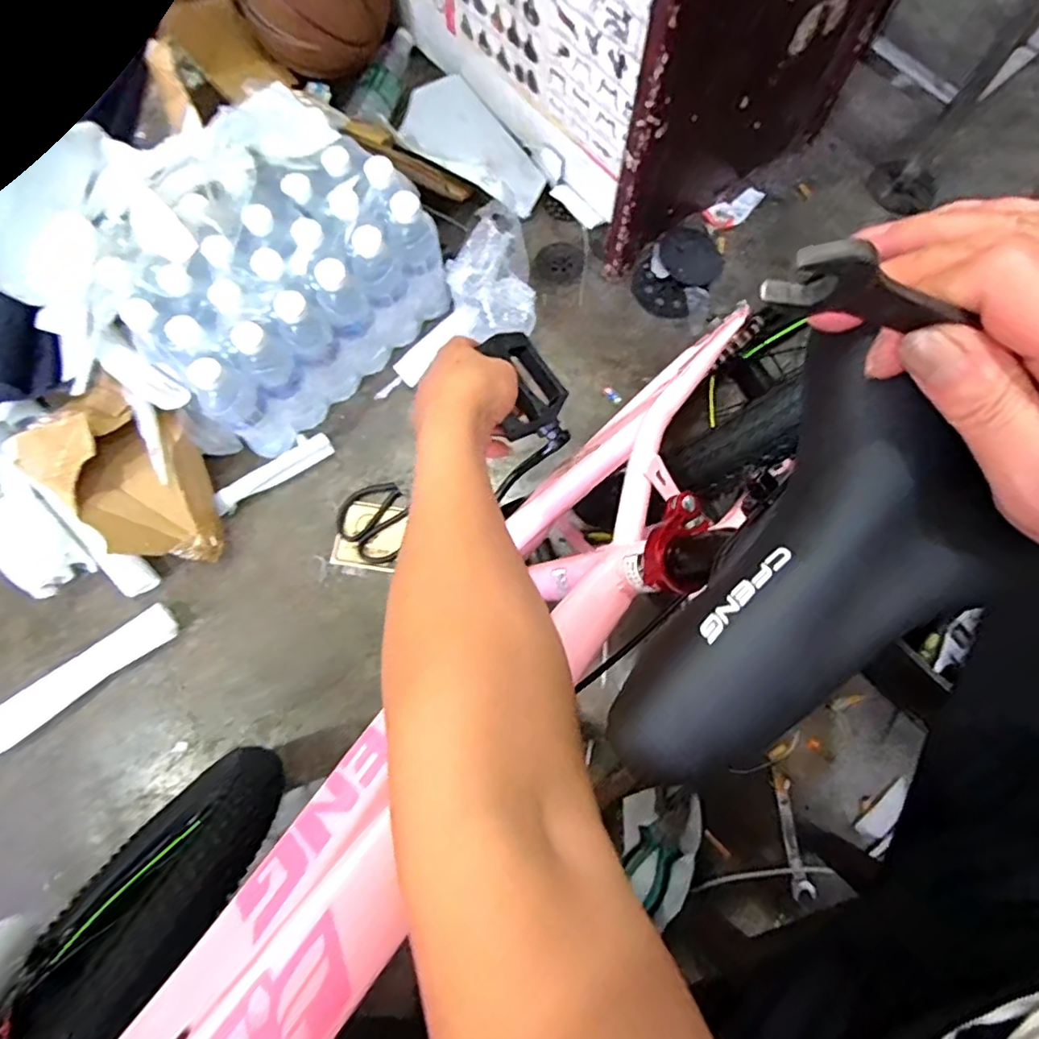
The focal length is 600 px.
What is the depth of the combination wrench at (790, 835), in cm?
72.5
